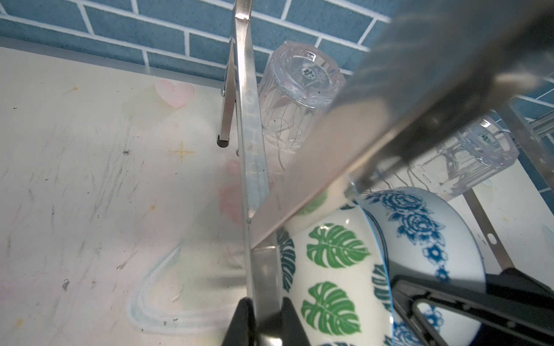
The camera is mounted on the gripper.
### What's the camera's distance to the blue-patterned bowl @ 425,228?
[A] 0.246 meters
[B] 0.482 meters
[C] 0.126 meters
C

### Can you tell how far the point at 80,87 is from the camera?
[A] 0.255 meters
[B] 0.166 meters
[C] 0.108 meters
A

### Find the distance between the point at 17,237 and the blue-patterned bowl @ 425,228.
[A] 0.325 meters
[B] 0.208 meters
A

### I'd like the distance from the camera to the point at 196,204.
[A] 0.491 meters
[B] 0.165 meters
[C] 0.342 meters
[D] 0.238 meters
D

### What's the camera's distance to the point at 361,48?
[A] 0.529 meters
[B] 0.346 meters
B

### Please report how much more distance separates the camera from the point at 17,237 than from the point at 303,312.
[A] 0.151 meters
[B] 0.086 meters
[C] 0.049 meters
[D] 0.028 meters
B

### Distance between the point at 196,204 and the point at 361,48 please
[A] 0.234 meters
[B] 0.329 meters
B

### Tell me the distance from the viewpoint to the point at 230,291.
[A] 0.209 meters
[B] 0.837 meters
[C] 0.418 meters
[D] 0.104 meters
A

